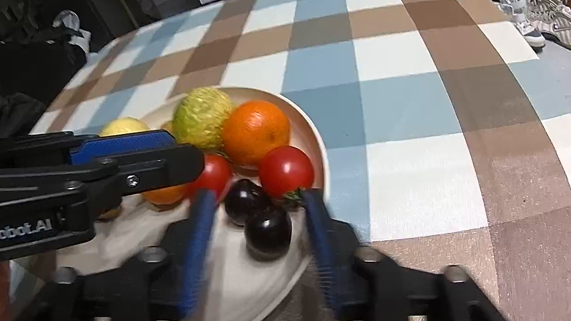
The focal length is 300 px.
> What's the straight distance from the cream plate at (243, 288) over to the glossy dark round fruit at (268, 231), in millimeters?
37
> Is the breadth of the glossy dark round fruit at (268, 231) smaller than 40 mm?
Yep.
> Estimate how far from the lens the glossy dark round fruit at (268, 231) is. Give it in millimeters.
137
